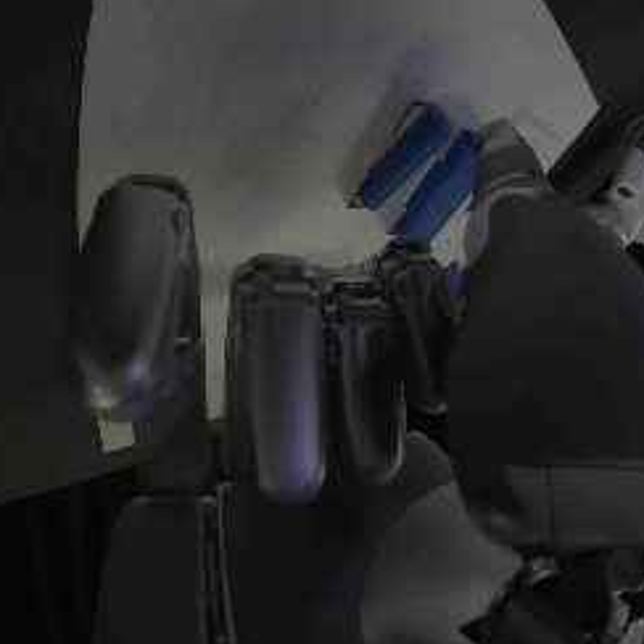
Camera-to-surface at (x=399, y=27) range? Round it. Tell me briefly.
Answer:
Somewhere near 0.11 meters.
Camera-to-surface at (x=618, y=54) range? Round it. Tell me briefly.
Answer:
Somewhere near 0.19 meters.
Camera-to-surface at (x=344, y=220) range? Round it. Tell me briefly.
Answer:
Somewhere near 0.20 meters.
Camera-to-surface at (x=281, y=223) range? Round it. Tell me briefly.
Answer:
Somewhere near 0.18 meters.
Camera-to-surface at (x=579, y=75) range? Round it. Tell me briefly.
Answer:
Somewhere near 0.19 meters.
